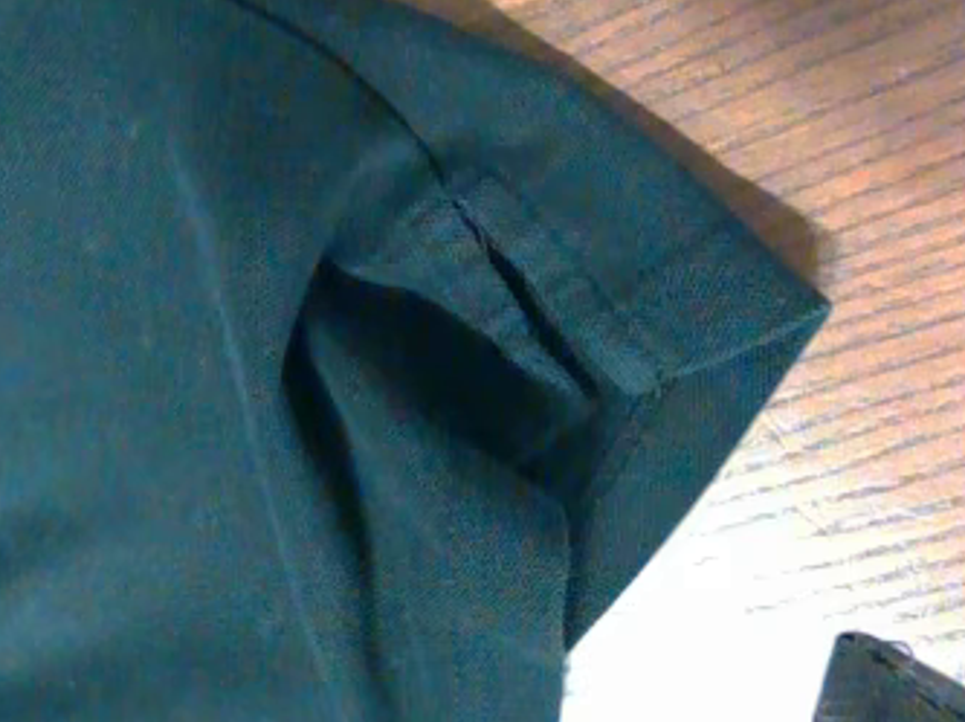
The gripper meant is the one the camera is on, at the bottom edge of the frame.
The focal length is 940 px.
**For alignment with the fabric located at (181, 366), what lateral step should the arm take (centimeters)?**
Left by 3.3 cm.

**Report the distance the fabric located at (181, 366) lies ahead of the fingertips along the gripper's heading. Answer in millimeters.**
About 90 mm.

